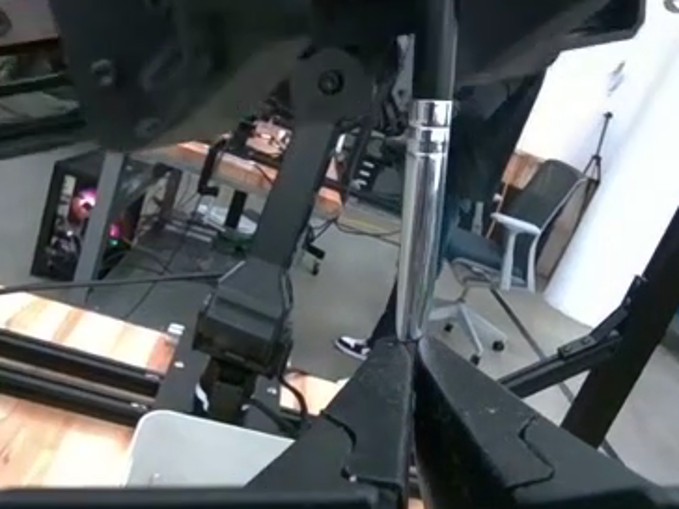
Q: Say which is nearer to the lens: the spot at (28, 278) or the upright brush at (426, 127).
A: The upright brush at (426, 127).
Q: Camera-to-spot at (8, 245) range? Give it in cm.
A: 268.8 cm.
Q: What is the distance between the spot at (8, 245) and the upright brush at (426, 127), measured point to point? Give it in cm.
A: 297.9 cm.
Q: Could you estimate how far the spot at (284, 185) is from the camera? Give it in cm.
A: 54.8 cm.
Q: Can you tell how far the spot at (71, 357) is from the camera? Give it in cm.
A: 61.8 cm.
